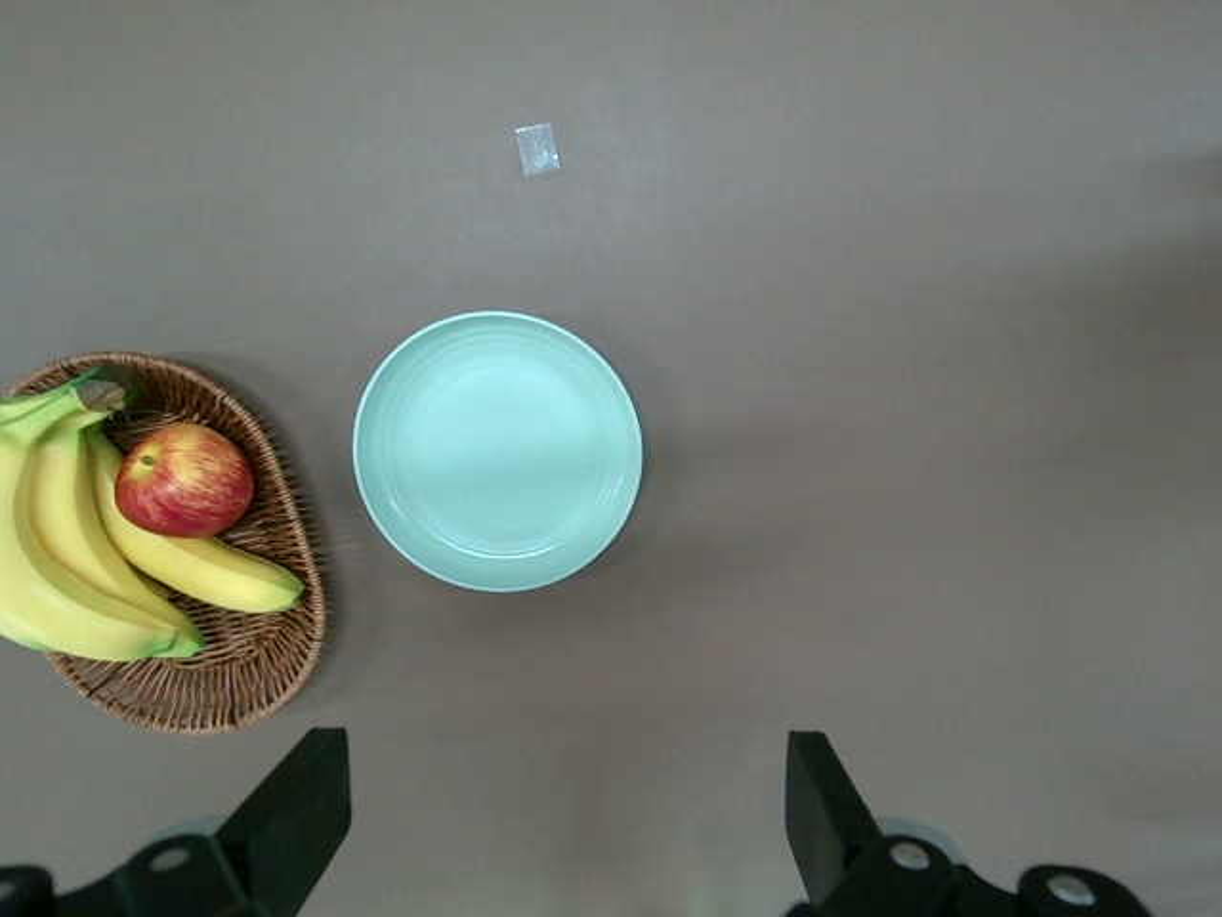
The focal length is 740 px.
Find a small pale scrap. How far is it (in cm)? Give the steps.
Position in the image: (537, 142)
Edges: (532, 126), (542, 173)
Size in the image = √((542 − 532)² + (173 − 126)²) = 48 px
True size ≈ 3.0 cm
Depth = focal length × true size ÷ size in the image = 740 × 3.0 ÷ 48 = 46.2 cm
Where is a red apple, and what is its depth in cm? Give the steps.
Position in the image: (184, 486)
Edges: (184, 423), (184, 535)
Size in the image = 535 − 423 = 112 px
True size ≈ 7.2 cm
Depth = focal length × true size ÷ size in the image = 740 × 7.2 ÷ 112 = 47.6 cm
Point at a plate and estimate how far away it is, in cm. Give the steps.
Position in the image: (499, 453)
Edges: (354, 451), (642, 451)
Size in the image = 642 − 354 = 288 px
True size ≈ 19.8 cm
Depth = focal length × true size ÷ size in the image = 740 × 19.8 ÷ 288 = 50.9 cm
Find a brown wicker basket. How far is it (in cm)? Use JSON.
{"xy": [256, 660], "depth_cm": 55.0}
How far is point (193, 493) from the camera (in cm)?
46.0
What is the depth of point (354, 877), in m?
0.612
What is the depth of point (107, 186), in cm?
48.5
